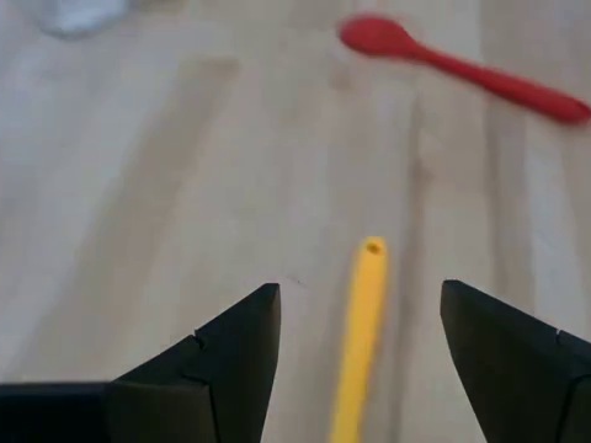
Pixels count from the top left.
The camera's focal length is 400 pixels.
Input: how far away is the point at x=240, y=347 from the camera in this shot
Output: ~0.071 m.
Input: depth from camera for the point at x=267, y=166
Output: ~0.258 m.
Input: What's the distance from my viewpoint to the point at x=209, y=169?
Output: ~0.261 m.
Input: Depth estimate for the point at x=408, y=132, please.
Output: ~0.262 m.
